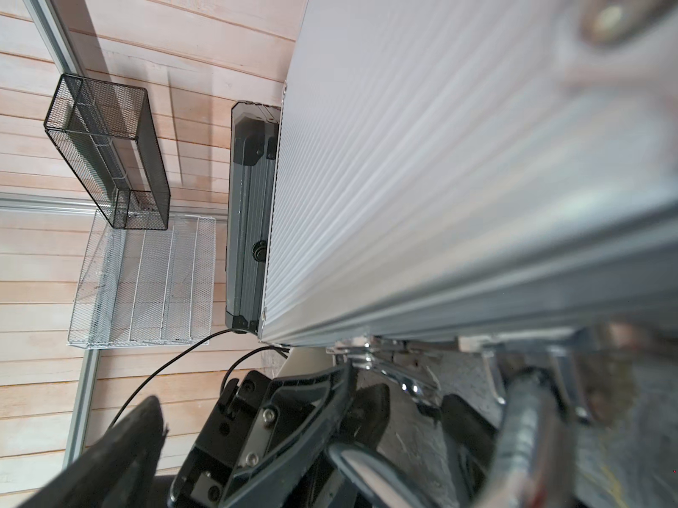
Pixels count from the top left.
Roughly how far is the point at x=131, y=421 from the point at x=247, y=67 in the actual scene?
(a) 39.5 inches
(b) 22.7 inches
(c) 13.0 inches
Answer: (b)
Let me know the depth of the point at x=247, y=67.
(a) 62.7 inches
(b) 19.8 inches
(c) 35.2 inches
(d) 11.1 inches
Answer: (b)
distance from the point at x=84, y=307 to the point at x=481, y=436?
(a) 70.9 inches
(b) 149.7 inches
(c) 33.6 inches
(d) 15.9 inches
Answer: (c)
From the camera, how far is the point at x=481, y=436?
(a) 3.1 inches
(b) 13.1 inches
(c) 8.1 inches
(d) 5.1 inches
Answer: (a)
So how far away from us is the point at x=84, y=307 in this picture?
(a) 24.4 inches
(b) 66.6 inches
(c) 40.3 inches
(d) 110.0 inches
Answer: (a)
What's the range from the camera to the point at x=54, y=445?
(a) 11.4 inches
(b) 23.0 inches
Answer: (b)
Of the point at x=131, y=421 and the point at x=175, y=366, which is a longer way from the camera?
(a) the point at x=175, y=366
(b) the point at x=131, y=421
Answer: (a)
